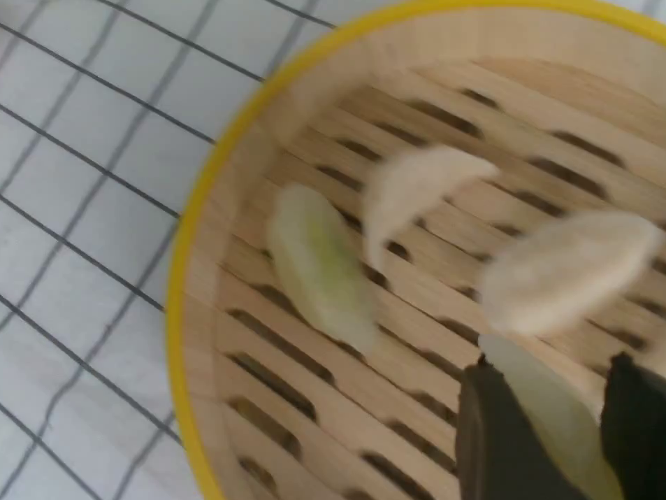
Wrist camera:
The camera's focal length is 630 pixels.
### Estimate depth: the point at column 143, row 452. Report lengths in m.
0.263m

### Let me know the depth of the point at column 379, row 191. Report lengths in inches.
10.7in

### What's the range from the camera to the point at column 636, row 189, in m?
0.255m

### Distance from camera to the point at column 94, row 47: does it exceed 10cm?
Yes

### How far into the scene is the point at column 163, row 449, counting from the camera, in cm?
26.2cm

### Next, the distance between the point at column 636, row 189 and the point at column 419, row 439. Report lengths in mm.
128mm

